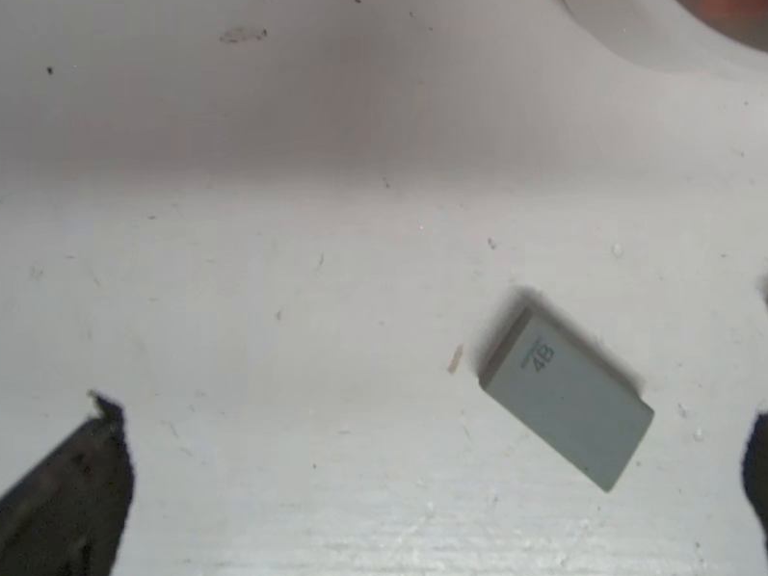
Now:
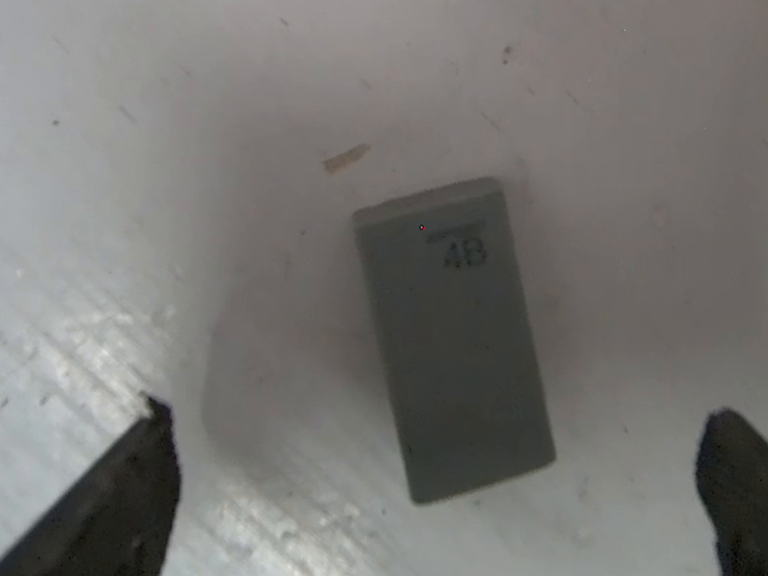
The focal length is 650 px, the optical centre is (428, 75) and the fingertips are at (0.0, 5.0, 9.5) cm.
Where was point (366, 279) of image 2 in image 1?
[507, 408]
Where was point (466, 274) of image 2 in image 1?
[550, 364]
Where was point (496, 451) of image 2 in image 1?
[623, 433]
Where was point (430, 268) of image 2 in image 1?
[532, 377]
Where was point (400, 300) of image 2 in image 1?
[529, 404]
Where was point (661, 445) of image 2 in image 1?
[703, 357]
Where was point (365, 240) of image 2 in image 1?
[493, 391]
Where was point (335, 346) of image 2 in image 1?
[517, 452]
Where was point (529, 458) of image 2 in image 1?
[642, 421]
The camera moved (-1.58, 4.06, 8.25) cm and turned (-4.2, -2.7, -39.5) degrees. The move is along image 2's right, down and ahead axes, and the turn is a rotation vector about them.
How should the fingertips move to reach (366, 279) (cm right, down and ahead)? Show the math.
Match in image 1: (507, 408)
Lens distortion: small, but non-square pixels can throw off triangulation
Depth by eye ≈ 10.2 cm
Right of the camera ≈ -1.0 cm
Down from the camera ≈ 3.0 cm
Offset = (right, down, depth) − fingertips = (-1.0, 3.0, 10.2) − (0.0, 5.0, 9.5) = (-1.0, -2.0, 0.7) cm
Between the fingers? no
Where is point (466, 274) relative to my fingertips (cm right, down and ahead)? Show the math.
Match in image 1: (550, 364)
Lens distortion: small, but non-square pixels can throw off triangulation
Depth by eye ≈ 10.3 cm
Right of the camera ≈ 0.6 cm
Down from the camera ≈ 3.0 cm
Offset = (right, down, depth) − fingertips = (0.6, 3.0, 10.3) − (0.0, 5.0, 9.5) = (0.6, -2.0, 0.8) cm
Between the fingers? no
